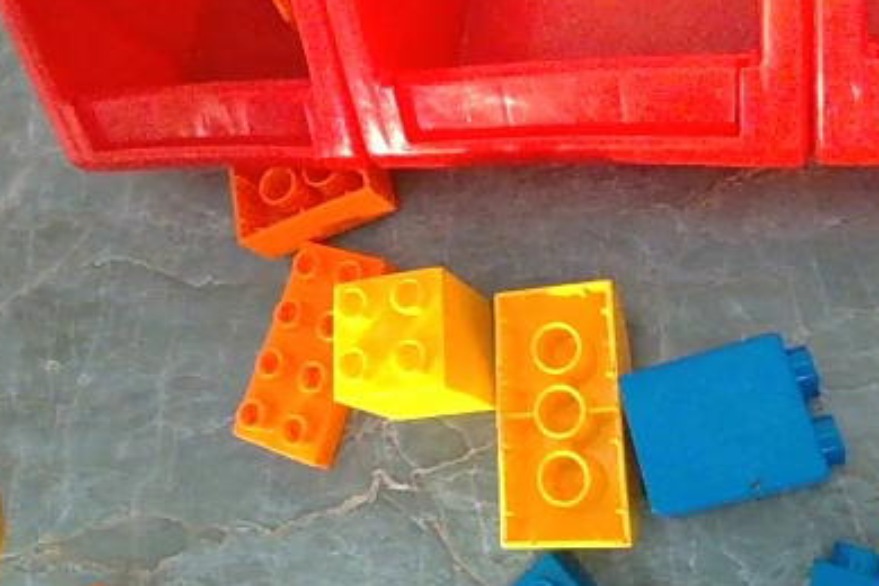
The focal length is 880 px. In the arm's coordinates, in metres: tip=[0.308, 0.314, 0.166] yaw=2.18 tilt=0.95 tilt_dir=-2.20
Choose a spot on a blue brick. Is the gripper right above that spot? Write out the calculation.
Blue brick: at (722, 424)
Going straight down, the gripper lands at: (693, 553)
Offset right in the image ≈ 0.015 m
Offset up in the image ≈ 0.025 m
Image right, in the arm's axes = (cos(yaw), sin(yaw)) = (cos(2.18), sin(2.18)) = (-0.572, 0.820)
Image up, in the arm's axes = (-sin(yaw), cos(yaw)) = (-0.820, -0.572)
Move = offset right × image right + offset up × image up = 0.015 × (-0.572, 0.820) + 0.025 × (-0.820, -0.572) = (-0.029, -0.002) m
New position = tip + move = (0.308, 0.314) + (-0.029, -0.002) = (0.279, 0.312) m
Distance to move = √((-0.029)² + (-0.002)²) = 0.029 m
Lined up (within 0.02 m)? 0.029 ≥ 0.02, so no
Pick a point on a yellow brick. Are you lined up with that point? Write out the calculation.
Yellow brick: at (413, 330)
Going straight down, the gripper lands at: (693, 553)
Offset right in the image ≈ -0.057 m
Offset up in the image ≈ 0.052 m
Image right, in the arm's axes = (cos(yaw), sin(yaw)) = (cos(2.18), sin(2.18)) = (-0.572, 0.820)
Image up, in the arm's axes = (-sin(yaw), cos(yaw)) = (-0.820, -0.572)
Move = offset right × image right + offset up × image up = -0.057 × (-0.572, 0.820) + 0.052 × (-0.820, -0.572) = (-0.010, -0.076) m
New position = tip + move = (0.308, 0.314) + (-0.010, -0.076) = (0.298, 0.238) m
Distance to move = √((-0.010)² + (-0.076)²) = 0.077 m
Lined up (within 0.02 m)? 0.077 ≥ 0.02, so no
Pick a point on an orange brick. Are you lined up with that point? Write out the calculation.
Orange brick: at (291, 418)
Going straight down, the gripper lands at: (693, 553)
Offset right in the image ≈ -0.109 m
Offset up in the image ≈ 0.038 m
Image right, in the arm's axes = (cos(yaw), sin(yaw)) = (cos(2.18), sin(2.18)) = (-0.572, 0.820)
Image up, in the arm's axes = (-sin(yaw), cos(yaw)) = (-0.820, -0.572)
Move = offset right × image right + offset up × image up = -0.109 × (-0.572, 0.820) + 0.038 × (-0.820, -0.572) = (0.031, -0.111) m
New position = tip + move = (0.308, 0.314) + (0.031, -0.111) = (0.339, 0.203) m
Distance to move = √(0.031² + (-0.111)²) = 0.115 m
Lined up (within 0.02 m)? 0.115 ≥ 0.02, so no
